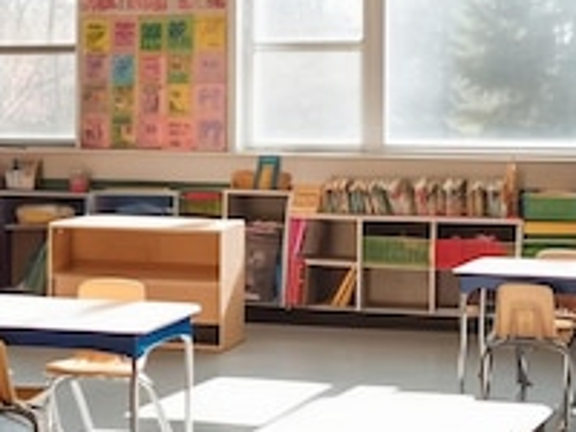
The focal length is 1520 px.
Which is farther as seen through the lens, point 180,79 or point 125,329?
point 180,79

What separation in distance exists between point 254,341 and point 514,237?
1.73m

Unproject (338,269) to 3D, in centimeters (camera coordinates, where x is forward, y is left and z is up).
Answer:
(1008, -33, -35)

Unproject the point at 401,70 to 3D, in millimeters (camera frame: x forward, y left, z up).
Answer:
(10037, -747, 959)

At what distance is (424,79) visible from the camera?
10007 millimetres

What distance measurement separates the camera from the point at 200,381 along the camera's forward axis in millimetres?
8103

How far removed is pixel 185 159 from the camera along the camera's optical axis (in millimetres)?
10278

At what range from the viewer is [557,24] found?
9.72m

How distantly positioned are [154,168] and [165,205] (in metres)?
0.36

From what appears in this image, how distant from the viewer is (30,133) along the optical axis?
10.8 metres

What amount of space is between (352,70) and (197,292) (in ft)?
6.42

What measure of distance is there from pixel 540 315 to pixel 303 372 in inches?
69.6

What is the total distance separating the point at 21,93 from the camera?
10833 mm

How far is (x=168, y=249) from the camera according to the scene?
977 cm

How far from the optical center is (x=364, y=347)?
921 cm

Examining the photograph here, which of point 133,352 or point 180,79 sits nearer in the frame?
point 133,352

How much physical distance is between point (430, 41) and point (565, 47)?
87 centimetres

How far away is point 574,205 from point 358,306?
5.00ft

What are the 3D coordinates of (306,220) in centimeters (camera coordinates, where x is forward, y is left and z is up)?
(983, -12, -3)

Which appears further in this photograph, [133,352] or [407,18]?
[407,18]

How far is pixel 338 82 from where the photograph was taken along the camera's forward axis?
10.1 m
